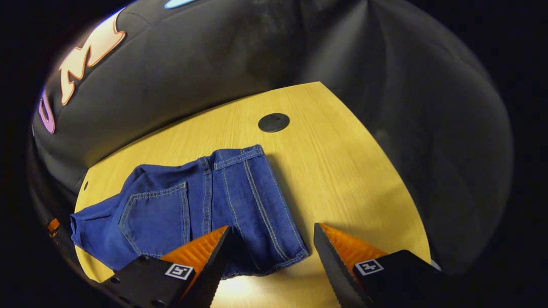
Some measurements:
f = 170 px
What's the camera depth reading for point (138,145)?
34.2cm.

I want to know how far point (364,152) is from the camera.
21.3cm.

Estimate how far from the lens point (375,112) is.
33.3cm.

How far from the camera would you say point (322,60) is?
30.1cm.

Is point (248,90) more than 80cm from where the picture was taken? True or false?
False.

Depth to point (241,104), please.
34.8cm.

